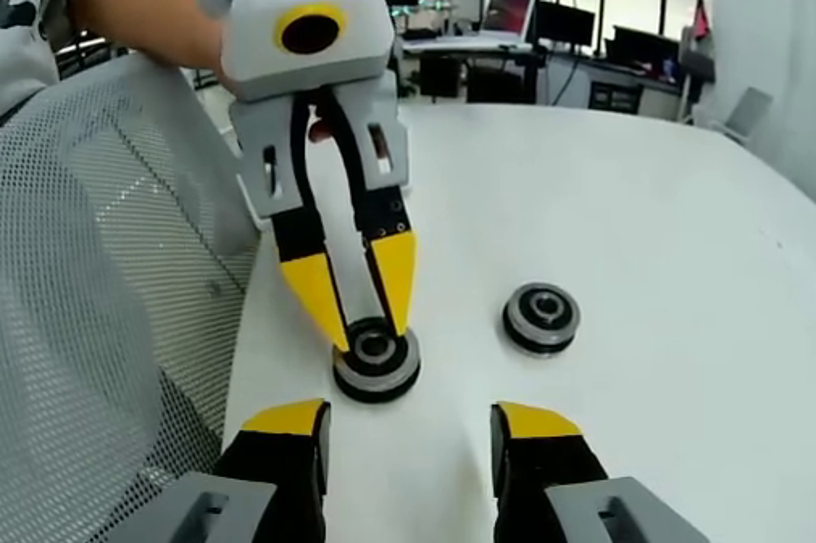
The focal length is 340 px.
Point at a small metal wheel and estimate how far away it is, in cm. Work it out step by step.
Pixel: (381, 364)
Endpoints: (334, 360), (420, 360)
Apparent size = 420 - 334 = 86 px
Physical size ≈ 4.0 cm
Distance = focal length * physical size / apparent size = 340 * 4.0 / 86 = 15.8 cm
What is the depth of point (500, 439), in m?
0.086
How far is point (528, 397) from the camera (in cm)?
14.8
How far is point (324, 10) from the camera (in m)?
0.103
